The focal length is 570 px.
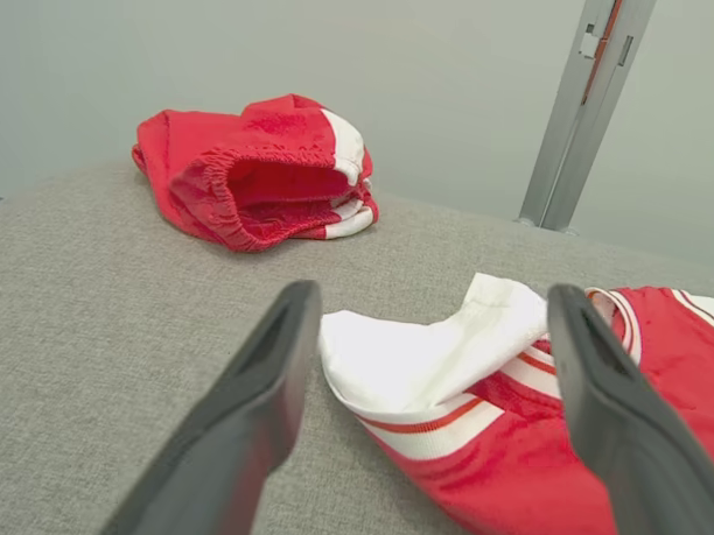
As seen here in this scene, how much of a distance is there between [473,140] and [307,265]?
1.525 ft

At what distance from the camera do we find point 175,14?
2.451ft

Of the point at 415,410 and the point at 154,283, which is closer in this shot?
the point at 415,410

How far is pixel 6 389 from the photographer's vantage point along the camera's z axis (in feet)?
0.832

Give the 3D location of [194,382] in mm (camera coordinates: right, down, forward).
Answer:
(-73, 52, 264)

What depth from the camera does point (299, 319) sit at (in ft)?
0.309

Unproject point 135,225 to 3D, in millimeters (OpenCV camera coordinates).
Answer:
(-141, -27, 380)

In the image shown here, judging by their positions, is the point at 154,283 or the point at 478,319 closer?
the point at 478,319

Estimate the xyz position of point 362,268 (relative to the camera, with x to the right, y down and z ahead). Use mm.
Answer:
(4, 1, 358)

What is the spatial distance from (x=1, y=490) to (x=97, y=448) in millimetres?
33

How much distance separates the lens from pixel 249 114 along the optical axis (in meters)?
0.420

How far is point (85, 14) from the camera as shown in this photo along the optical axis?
2.528 feet

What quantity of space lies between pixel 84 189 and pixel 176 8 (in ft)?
1.374

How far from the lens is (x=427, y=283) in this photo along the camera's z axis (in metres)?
0.353

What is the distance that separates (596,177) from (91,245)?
619 millimetres

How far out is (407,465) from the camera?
215 millimetres

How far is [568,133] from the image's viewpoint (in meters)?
0.714

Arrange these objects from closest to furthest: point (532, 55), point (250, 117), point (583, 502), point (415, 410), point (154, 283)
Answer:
point (583, 502) < point (415, 410) < point (154, 283) < point (250, 117) < point (532, 55)

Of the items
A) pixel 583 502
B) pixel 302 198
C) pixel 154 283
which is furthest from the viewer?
pixel 302 198

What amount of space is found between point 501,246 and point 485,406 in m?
0.200

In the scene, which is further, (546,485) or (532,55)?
(532,55)

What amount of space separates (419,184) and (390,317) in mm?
498

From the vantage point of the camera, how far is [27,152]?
0.891 metres
